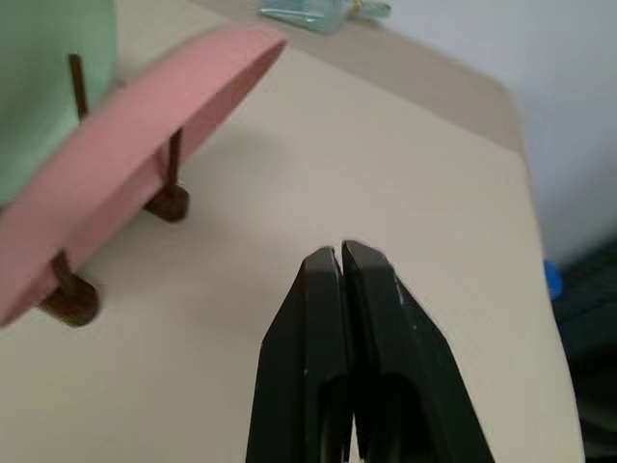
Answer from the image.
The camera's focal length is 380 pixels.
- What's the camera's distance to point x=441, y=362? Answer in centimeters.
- Point x=441, y=362 sits about 6.1 cm away.
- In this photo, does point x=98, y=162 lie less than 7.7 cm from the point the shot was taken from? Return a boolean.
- false
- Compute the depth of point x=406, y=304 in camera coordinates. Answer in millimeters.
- That's 69 mm.
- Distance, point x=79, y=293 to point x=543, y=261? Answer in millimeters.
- They're about 422 mm apart.
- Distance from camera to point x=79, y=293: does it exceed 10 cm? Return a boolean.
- true
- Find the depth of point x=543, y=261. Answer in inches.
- Close to 15.6 in.
